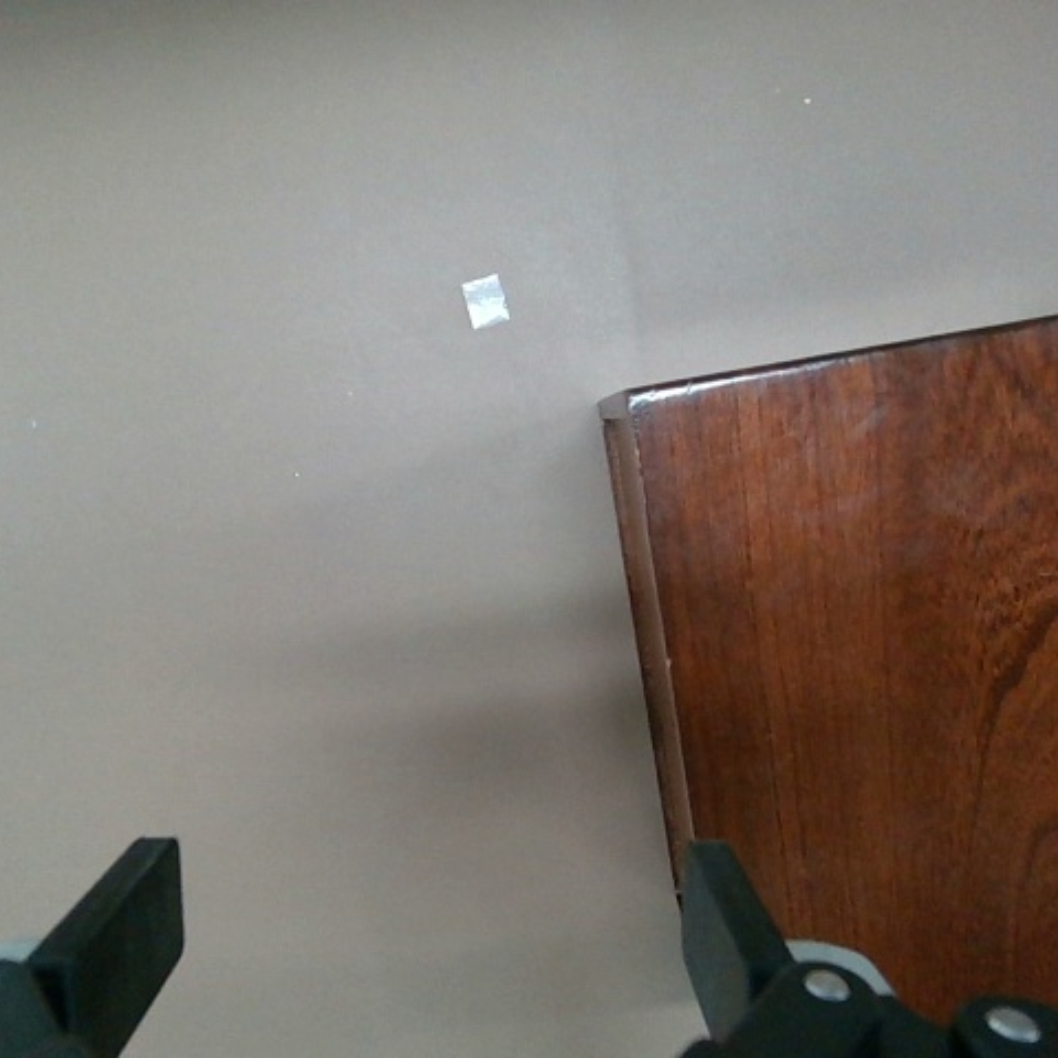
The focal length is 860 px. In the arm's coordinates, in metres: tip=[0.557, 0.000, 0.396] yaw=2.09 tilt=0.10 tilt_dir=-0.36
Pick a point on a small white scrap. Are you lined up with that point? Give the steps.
Small white scrap: pixel (488, 307)
Where the gripper would land: (519, 540)
Gap right in the image ≈ -0.017 m
Gap up in the image ≈ 0.149 m
Image right, in the arm's axes = (cos(yaw), sin(yaw)) = (cos(2.09), sin(2.09)) = (-0.496, 0.868)
Image up, in the arm's axes = (-sin(yaw), cos(yaw)) = (-0.868, -0.496)
Move = gap right · image right + gap up · image up = -0.017 · (-0.496, 0.868) + 0.149 · (-0.868, -0.496) = (-0.121, -0.089) m
New position = tip + move = (0.557, 0.000) + (-0.121, -0.089) = (0.436, -0.089) m
Distance to move = √((-0.121)² + (-0.089)²) = 0.150 m
Lined up (within 0.02 m)? 0.150 ≥ 0.02, so no
